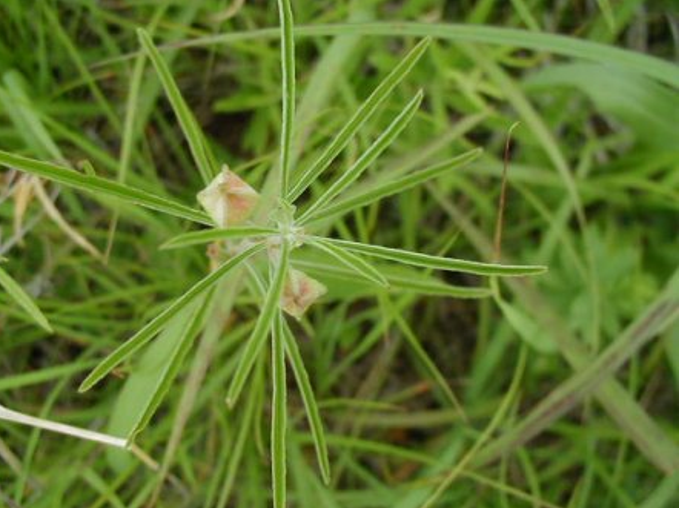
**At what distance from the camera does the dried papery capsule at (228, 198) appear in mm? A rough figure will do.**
Around 236mm.

